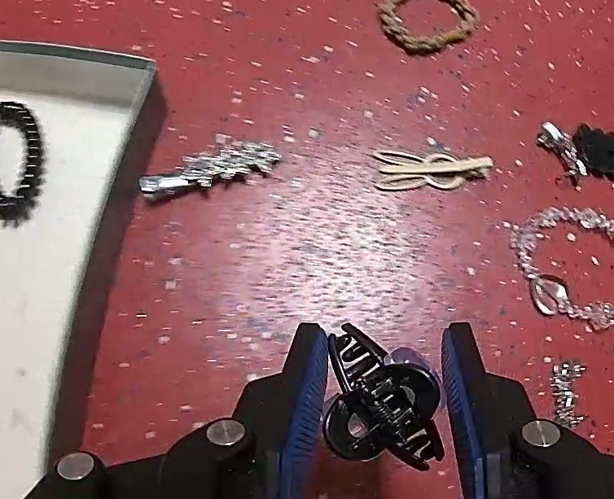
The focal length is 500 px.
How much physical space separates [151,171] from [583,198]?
0.705 feet

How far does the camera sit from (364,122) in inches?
9.30

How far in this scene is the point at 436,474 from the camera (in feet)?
0.61

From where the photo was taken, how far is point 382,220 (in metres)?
0.22

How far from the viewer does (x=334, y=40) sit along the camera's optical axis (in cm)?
25.2

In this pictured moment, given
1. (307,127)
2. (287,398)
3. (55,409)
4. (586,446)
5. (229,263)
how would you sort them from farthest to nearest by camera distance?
(307,127), (229,263), (55,409), (287,398), (586,446)

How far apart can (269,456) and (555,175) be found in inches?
8.53

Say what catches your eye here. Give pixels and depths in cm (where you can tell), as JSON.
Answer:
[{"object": "silver bracelet", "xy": [592, 264]}, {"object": "braided brown band", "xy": [429, 19]}, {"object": "star clip", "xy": [209, 170], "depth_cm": 21.6}, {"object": "red table", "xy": [258, 288], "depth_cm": 20.9}, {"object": "black coil band", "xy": [10, 162]}, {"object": "beige clip", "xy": [433, 170], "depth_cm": 22.7}]

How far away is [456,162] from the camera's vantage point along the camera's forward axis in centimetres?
22.6

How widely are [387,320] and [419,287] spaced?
21 mm

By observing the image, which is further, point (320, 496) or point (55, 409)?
point (320, 496)

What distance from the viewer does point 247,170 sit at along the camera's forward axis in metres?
0.22

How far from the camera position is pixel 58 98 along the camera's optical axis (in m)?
0.23

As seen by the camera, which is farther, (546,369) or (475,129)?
(475,129)

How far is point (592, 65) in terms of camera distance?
26.1 cm

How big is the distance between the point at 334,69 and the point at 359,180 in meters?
0.07

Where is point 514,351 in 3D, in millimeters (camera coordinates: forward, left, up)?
(204, -89, -46)

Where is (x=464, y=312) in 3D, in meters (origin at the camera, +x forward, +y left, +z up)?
(0.209, -0.068, -0.028)
